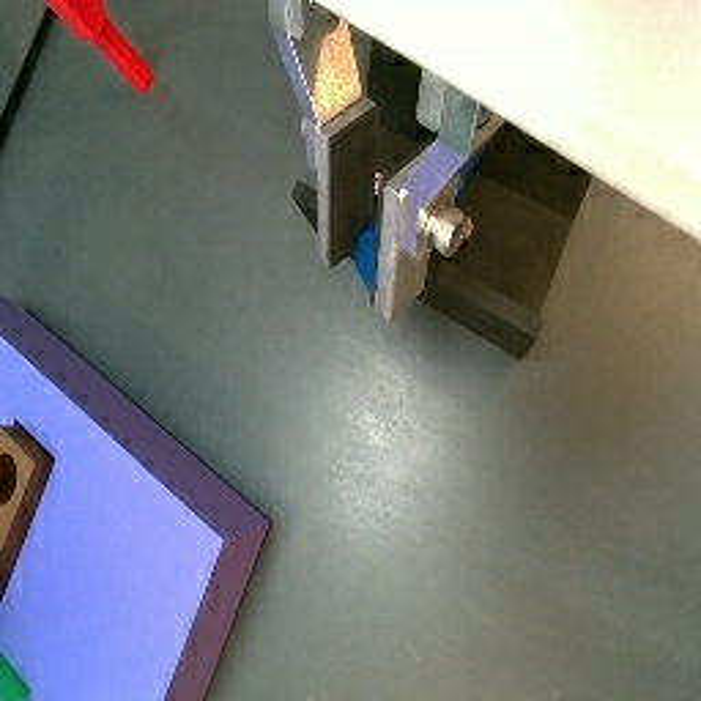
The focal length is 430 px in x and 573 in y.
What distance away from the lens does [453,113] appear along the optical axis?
104mm

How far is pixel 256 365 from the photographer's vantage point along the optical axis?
252mm

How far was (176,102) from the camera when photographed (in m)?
0.29

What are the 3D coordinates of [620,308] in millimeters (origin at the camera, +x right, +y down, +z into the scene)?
(134, -17, 205)

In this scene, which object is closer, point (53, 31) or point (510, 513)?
point (510, 513)

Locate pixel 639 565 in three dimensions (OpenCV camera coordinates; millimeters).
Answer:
(134, 72, 191)

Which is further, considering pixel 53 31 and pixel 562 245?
pixel 53 31

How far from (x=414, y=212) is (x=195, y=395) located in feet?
0.62

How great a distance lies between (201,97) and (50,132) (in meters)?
0.13

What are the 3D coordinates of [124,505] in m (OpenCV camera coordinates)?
(-0.104, 0.054, 0.203)

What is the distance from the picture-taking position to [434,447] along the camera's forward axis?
22.1 cm

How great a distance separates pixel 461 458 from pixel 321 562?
0.08 meters

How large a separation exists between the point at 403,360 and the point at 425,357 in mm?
12

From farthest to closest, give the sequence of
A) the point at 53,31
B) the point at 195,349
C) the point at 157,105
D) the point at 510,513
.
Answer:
the point at 53,31 > the point at 157,105 > the point at 195,349 > the point at 510,513

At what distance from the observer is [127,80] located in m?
0.30

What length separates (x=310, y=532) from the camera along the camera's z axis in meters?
0.23

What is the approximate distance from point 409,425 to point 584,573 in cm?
9.5

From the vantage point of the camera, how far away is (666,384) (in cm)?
19.7

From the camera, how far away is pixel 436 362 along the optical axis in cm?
22.5

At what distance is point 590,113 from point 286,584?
0.718 ft

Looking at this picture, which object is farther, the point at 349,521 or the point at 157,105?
the point at 157,105

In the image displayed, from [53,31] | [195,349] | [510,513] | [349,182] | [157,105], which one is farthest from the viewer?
[53,31]

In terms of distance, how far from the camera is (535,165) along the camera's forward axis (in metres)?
0.21
